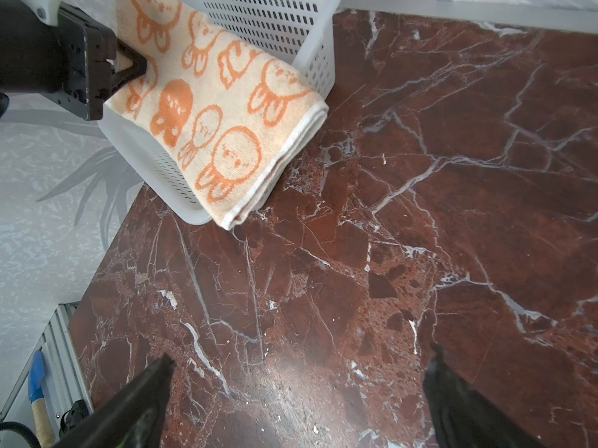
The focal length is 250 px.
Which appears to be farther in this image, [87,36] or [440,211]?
[440,211]

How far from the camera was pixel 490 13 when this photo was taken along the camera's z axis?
0.27m

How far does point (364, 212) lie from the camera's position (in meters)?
0.28

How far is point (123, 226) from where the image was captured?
1.614 ft

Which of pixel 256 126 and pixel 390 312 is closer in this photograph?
pixel 256 126

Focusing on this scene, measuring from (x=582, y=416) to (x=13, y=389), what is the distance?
96.3cm

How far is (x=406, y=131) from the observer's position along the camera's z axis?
27.5 cm

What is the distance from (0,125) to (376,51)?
550mm

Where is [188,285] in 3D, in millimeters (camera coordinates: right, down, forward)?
(-166, 87, 376)

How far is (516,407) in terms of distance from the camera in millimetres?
192

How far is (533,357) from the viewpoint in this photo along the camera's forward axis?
0.636 ft

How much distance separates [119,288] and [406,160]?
1.681 ft

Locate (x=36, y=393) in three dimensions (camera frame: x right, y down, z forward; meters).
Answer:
(-0.513, 0.310, 0.479)

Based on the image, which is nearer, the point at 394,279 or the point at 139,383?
the point at 139,383

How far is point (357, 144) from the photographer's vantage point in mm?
298

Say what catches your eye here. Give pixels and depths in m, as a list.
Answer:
- white basket (156,164): 0.329 m
- orange-and-cream towel (216,116): 0.239 m

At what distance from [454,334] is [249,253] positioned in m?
0.24

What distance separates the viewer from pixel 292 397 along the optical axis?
27.0 cm
